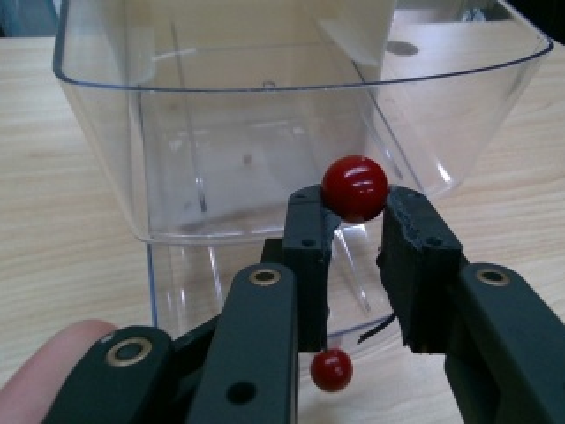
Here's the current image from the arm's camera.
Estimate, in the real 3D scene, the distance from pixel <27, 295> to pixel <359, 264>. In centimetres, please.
18.3 cm
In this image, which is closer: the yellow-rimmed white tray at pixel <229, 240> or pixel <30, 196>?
not visible
